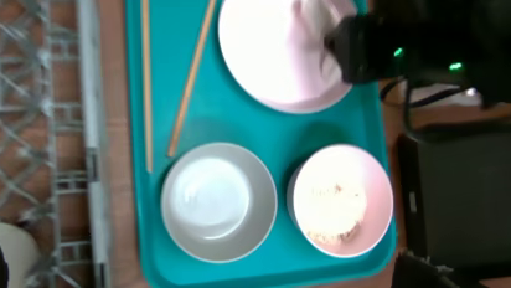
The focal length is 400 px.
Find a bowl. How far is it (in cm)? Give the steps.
Location: (217, 190)
Edge pixels: (219, 143), (219, 262)
Apparent size = 262 - 143 = 119 px
Real size ~ 12.1 cm
Depth = focal length * real size / apparent size = 400 * 12.1 / 119 = 40.7 cm
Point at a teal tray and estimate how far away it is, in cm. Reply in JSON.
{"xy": [228, 117], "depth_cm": 47.2}
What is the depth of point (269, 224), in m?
0.42
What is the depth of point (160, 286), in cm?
41.9
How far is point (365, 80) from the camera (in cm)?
39.7
